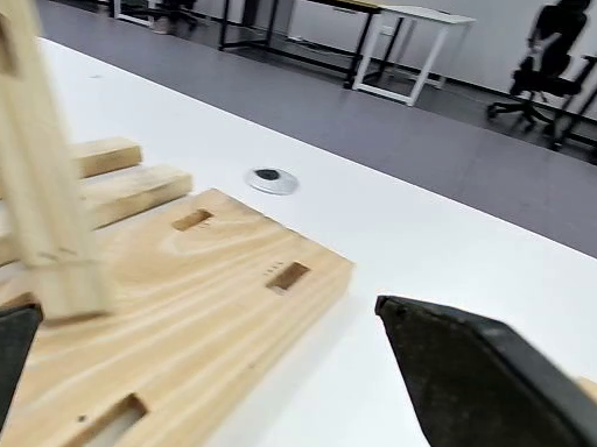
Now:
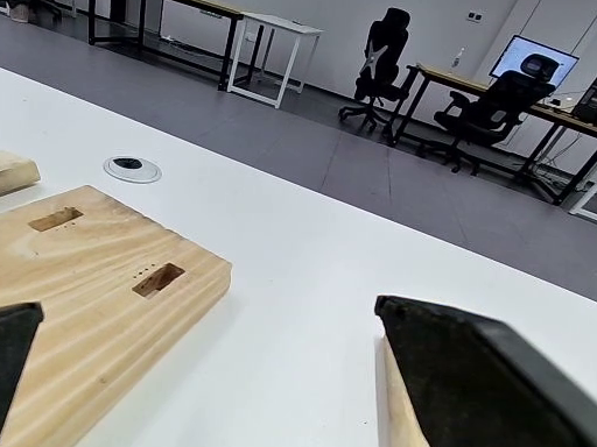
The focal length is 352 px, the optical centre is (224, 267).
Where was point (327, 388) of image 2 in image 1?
hidden
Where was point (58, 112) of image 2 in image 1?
[205, 124]
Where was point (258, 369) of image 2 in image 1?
[403, 406]
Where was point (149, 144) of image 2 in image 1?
[286, 154]
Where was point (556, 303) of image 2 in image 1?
out of view
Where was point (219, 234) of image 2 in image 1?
[358, 252]
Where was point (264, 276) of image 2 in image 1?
hidden
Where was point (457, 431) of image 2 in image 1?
on the gripper
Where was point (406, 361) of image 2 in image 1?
on the gripper
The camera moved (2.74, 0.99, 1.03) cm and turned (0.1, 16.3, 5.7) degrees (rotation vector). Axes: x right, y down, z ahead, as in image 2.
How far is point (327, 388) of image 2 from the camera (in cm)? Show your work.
Match in image 1: hidden, so can't triangulate
Estimated depth ≈ 20.9 cm
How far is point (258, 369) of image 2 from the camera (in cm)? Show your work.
Match in image 1: (403, 406)
Lens distortion: small
Corrected for the turn = (403, 406) rotated by (-0.1, -16.3, -5.7) degrees = (302, 381)
Parallax in x = 302 - 258 = 44 px
Pixels from centre = 302 - 224 = 78 px
Depth = (focal length × move right - pixels from centre × move ahead) / parallax = (352 × 2.74 - 78 × 1.03) / 44 = (964.48 - 80.34) / 44 = 884.14 / 44 = 20.1 cm
